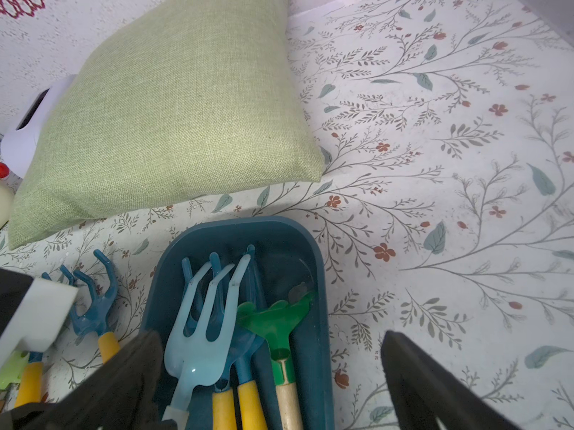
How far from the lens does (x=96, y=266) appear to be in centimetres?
33.9

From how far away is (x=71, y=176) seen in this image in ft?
0.84

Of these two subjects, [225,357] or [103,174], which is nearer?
[225,357]

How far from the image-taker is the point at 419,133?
0.30 metres

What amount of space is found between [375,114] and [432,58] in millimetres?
117

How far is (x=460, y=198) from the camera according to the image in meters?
0.26

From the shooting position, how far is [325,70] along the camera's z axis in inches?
15.61

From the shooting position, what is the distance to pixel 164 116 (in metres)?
0.24

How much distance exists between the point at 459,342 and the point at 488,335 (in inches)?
0.89

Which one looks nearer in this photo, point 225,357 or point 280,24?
point 225,357

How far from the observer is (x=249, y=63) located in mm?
262

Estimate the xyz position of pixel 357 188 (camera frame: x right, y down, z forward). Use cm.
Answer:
(8.3, -3.0, 29.1)

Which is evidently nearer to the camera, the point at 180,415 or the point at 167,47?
the point at 180,415

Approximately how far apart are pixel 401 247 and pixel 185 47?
1.034 feet

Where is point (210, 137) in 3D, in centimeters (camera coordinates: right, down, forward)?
(-7.8, -7.4, 23.8)

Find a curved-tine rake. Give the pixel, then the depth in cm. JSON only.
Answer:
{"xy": [93, 315], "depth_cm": 29.2}

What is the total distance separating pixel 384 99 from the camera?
339 mm

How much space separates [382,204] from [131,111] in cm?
29.6
